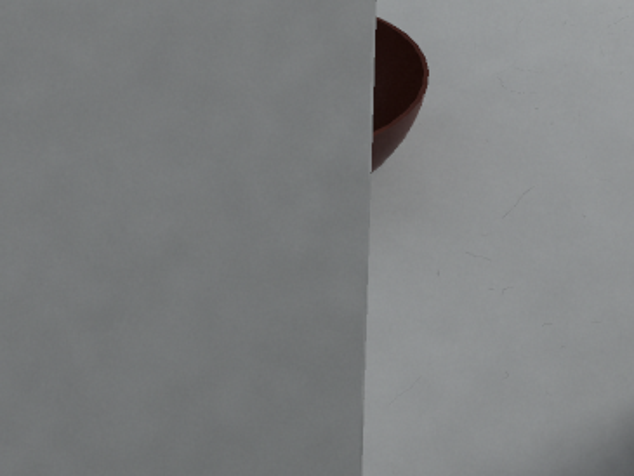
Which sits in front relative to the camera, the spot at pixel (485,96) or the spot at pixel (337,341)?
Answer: the spot at pixel (337,341)
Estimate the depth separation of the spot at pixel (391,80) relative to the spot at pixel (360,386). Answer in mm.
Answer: approx. 278 mm
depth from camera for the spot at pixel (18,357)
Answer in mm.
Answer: approx. 314 mm
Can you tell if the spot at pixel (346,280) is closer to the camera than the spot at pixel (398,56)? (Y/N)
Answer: Y
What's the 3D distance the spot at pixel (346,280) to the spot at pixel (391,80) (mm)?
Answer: approx. 344 mm
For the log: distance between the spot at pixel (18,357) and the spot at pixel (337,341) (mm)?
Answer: approx. 174 mm
